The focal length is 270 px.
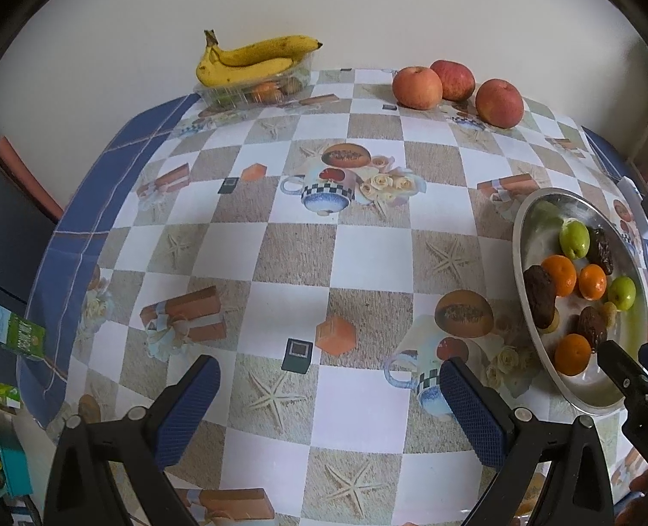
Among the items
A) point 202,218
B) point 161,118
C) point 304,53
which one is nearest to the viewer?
point 202,218

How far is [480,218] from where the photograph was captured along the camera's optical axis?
226 mm

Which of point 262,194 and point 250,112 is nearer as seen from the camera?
point 262,194

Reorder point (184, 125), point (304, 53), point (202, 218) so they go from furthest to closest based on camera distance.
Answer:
point (184, 125), point (304, 53), point (202, 218)

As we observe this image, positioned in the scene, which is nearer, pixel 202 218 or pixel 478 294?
pixel 478 294

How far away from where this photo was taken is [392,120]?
299 millimetres

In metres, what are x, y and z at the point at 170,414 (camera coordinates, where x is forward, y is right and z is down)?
(0.063, -0.049, 0.047)

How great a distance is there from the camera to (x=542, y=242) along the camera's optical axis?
204 mm

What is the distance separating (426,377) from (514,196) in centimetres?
21.9

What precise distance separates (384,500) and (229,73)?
54.9 centimetres

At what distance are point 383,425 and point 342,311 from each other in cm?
9.2

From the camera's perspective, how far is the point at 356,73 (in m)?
0.392

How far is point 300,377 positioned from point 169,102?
0.659 metres

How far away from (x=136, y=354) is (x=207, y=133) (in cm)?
32.4

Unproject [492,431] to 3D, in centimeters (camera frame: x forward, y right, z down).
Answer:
(5.7, 5.3, 5.1)

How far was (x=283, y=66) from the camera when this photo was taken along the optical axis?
0.318 m

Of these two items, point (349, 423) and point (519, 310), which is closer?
point (349, 423)

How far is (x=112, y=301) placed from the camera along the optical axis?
22.8cm

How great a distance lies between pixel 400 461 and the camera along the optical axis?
5.56 inches

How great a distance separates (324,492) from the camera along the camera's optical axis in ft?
0.445

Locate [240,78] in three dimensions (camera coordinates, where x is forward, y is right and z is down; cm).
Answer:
(31.9, -12.8, -28.6)

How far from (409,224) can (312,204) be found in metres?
0.093

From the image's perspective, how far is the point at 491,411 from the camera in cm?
6.3
